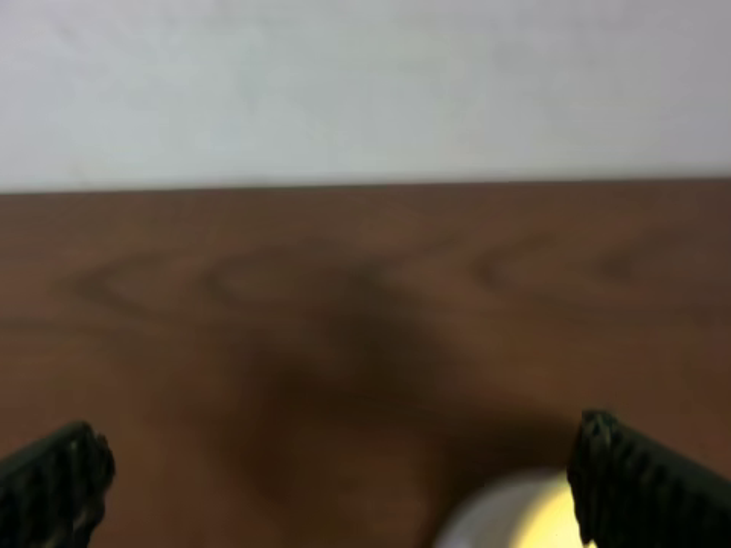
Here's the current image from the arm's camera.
Operator: i need the depth for point column 229, row 512
Use centimetres. Number only.
Robot: 25.6
Operator: Depth difference? point column 299, row 168 vs. point column 320, row 253. Use centimetres. Number only.
Robot: 5.9
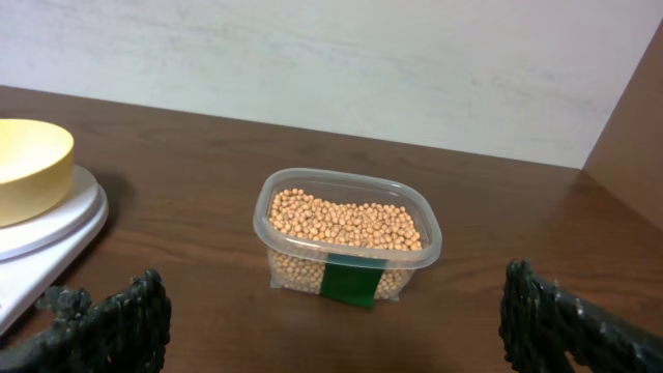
Operator: i need the depth for point column 444, row 49
Use centimetres. Number only.
Robot: 55.8
